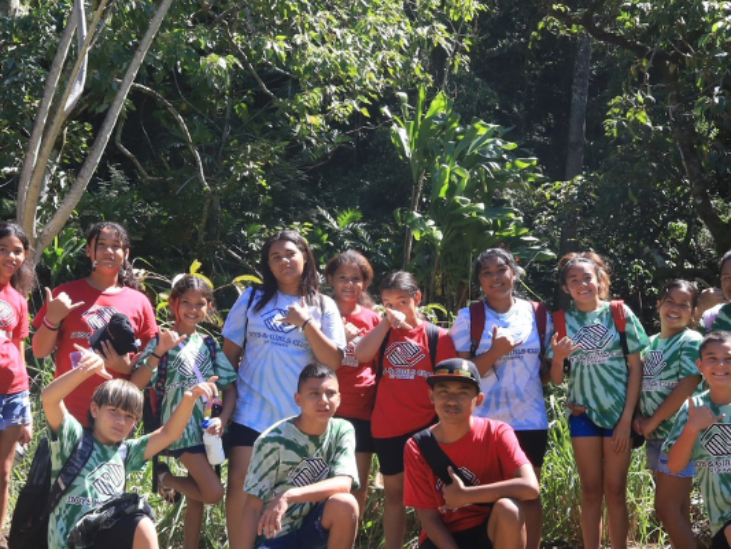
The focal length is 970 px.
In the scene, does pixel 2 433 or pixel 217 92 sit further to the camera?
pixel 217 92

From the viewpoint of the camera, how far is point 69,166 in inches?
509

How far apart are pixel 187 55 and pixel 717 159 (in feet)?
16.1

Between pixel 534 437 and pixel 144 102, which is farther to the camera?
pixel 144 102

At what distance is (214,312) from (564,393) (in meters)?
2.77

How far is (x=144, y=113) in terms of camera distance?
14.3 meters

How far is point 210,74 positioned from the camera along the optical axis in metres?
9.21

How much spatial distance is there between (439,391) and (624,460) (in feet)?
4.21

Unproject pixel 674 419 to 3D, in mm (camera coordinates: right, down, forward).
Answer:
(1641, 769, 5116)

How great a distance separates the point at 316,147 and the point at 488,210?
2.30 meters

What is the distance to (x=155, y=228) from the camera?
12.2 meters

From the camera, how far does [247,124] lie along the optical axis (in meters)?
13.2

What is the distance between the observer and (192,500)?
16.5 ft

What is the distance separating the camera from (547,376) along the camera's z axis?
520 cm

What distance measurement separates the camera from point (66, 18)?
863cm

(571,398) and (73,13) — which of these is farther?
(73,13)

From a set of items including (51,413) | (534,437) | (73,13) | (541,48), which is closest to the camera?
(51,413)

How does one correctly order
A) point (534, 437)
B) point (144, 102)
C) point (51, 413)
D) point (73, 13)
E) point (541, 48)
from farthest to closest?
point (541, 48) → point (144, 102) → point (73, 13) → point (534, 437) → point (51, 413)

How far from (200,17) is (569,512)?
306 inches

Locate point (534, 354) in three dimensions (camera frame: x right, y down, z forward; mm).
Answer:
(896, 426, 5116)

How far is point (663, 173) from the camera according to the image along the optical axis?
10528 mm

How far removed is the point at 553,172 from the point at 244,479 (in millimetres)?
13269

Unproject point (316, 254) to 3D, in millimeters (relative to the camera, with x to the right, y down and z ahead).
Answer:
(-631, -254, 12343)
